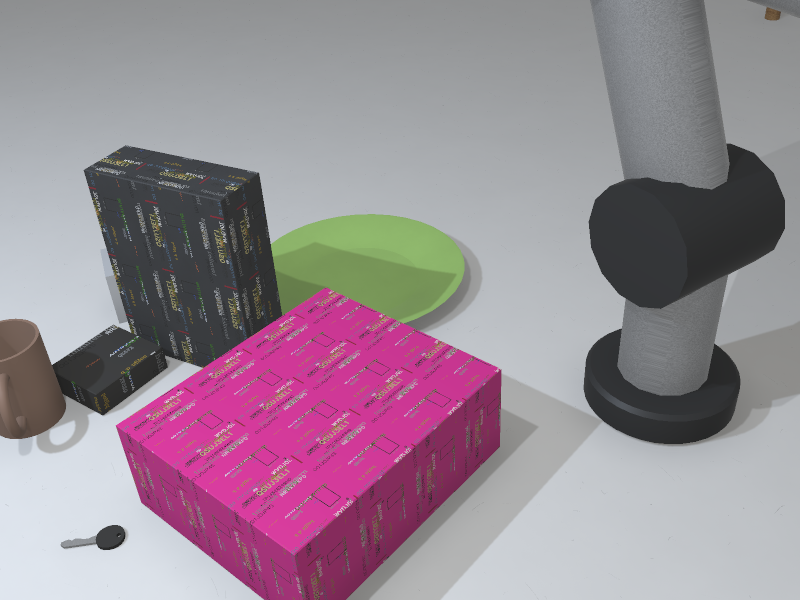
- Depth comparison between the box at pixel <109, 368> and the plate at pixel <369, 264>: which is farther? Reply in plain English.
- Comparing the box at pixel <109, 368> with the plate at pixel <369, 264>, the object at greater depth is the plate.
- Calculate the distance from the plate at pixel <369, 264> to the key at pixel <101, 539>. Reply in plain English.
- Going straight from the plate at pixel <369, 264> to the key at pixel <101, 539> covers 0.449m.
- I'm wondering how far the point at <209, 253> is from the mug at pixel <26, 382>. Reply in plain English.
- A straight line from the mug at pixel <26, 382> to the point at <209, 253> would be 0.205m long.
- what is distance of the key at pixel <101, 539> to the camera
Reply in plain English.
- In camera coordinates, the key at pixel <101, 539> has a depth of 0.703m.
- Tell me how far into the scene the point at <148, 561> sits, measured from the camera. Reply in plain English.
- As far as I can tell, the point at <148, 561> is 0.687m from the camera.
- The mug at pixel <26, 382> is how far from the camera? Reply in plain English.
- The mug at pixel <26, 382> has a depth from the camera of 0.783m.
